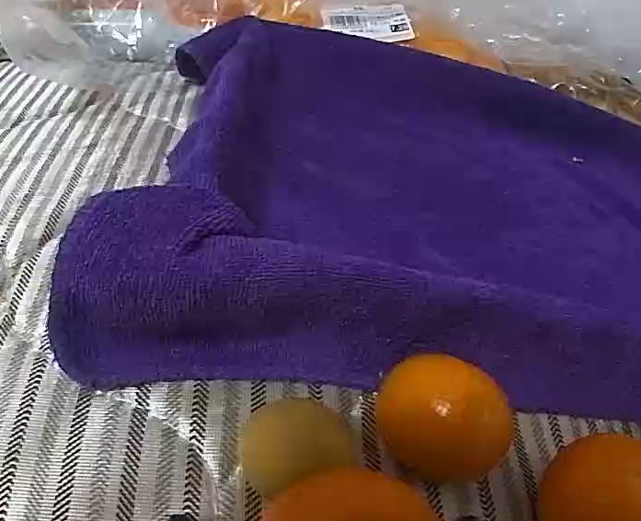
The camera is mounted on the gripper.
Q: how far away is the point at (x=559, y=12) from the camera in this shot
[a] 0.378 metres
[b] 0.592 metres
A: a
Q: Estimate the real-world distance between the point at (x=559, y=12) and the point at (x=350, y=488).
[a] 0.407 metres
[b] 0.135 metres
[c] 0.706 metres
[d] 0.234 metres
A: a
Q: Please determine whether the point at (x=436, y=282) is closer to the camera than the point at (x=532, y=260).
[a] Yes
[b] No
A: a
Q: I want to know how far the point at (x=350, y=488) is from the camera.
[a] 0.151 metres
[b] 0.099 metres
[c] 0.229 metres
A: b
Q: closer to camera: the point at (x=185, y=115) or the point at (x=279, y=215)?
[a] the point at (x=185, y=115)
[b] the point at (x=279, y=215)
A: b
